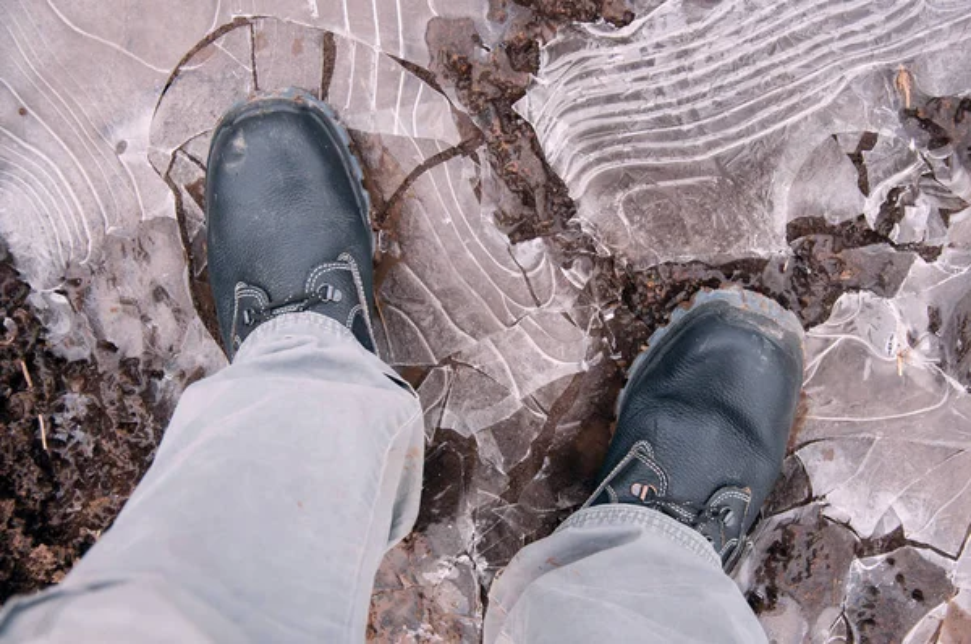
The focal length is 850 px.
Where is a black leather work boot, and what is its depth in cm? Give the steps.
Pixel: (709, 416)
Edges: (674, 516), (751, 293)
Span in the image = sqrt((751 - 674)^2 + (516 - 293)^2) = 236 px
Real span: about 15.5 cm
Distance = focal length * real span / span in the image = 850 * 15.5 / 236 = 55.8 cm
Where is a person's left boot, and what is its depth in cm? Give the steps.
Pixel: (287, 220)
Edges: (271, 97), (296, 311)
Span in the image = sqrt((296 - 271)^2 + (311 - 97)^2) = 215 px
Real span: about 14.0 cm
Distance = focal length * real span / span in the image = 850 * 14.0 / 215 = 55.3 cm
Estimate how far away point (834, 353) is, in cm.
57.7
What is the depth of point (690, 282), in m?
0.575
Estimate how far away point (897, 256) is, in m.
0.568
